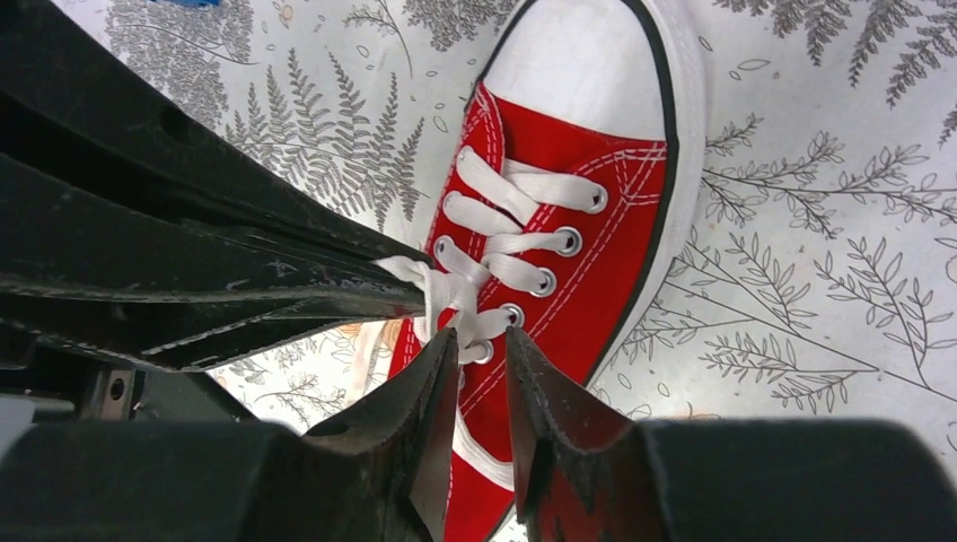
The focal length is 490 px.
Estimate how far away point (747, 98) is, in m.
0.169
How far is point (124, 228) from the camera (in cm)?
9.1
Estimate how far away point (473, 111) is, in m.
0.173
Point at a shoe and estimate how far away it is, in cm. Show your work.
Location: (563, 223)
Opposite edges: (441, 202), (641, 313)
Size in pixels = sqrt((641 - 441)**2 + (313 - 202)**2) = 229 px
True size ~ 8.1 cm
Depth = focal length * true size / size in pixels = 490 * 8.1 / 229 = 17.3 cm
